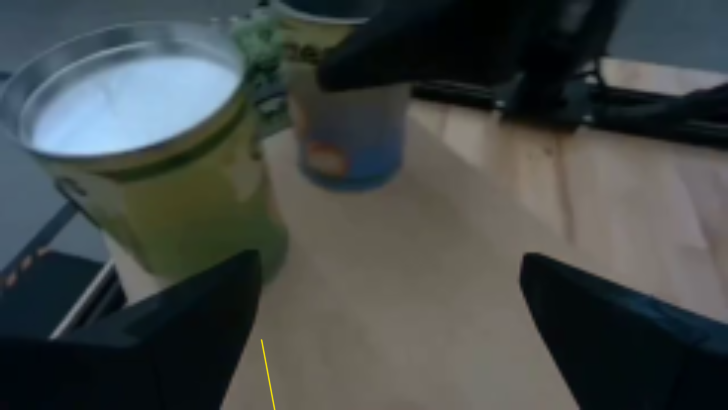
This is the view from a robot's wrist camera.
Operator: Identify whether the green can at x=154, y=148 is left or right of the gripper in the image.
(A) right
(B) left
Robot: B
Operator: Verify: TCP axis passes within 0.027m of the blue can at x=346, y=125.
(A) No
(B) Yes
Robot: A
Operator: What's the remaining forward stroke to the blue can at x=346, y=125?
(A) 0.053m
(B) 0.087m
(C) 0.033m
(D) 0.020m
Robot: B
